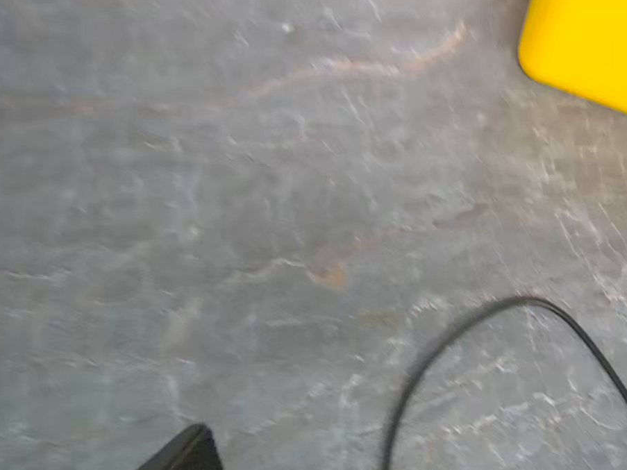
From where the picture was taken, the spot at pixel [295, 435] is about 24.0cm away.
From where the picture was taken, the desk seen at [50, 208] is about 29.2cm away.
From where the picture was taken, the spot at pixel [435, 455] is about 23.1cm away.
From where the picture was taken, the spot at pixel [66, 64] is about 33.1cm away.
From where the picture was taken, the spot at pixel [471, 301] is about 25.8cm away.
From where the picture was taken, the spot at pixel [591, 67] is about 28.0cm away.
